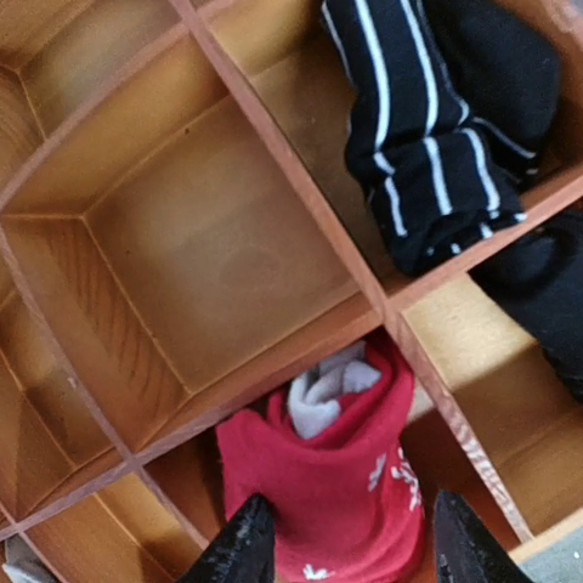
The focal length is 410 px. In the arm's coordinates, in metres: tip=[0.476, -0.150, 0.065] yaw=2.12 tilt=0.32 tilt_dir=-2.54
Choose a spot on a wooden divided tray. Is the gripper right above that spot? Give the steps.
Wooden divided tray: at (165, 248)
Spot straight below the gripper: (352, 512)
Offset right in the picture: about -0.067 m
Offset up in the picture: about 0.068 m
Picture right, in the arm's axes = (cos(yaw), sin(yaw)) = (cos(2.12), sin(2.12)) = (-0.522, 0.853)
Picture up, in the arm's axes = (-sin(yaw), cos(yaw)) = (-0.853, -0.522)
Move = offset right * picture right + offset up * picture up = -0.067 * (-0.522, 0.853) + 0.068 * (-0.853, -0.522) = (-0.023, -0.093) m
New position = tip + move = (0.476, -0.150) + (-0.023, -0.093) = (0.453, -0.243) m
Distance to move = sqrt((-0.023)^2 + (-0.093)^2) = 0.096 m
Lined up (within 0.02 m)? 0.096 >= 0.02, so no
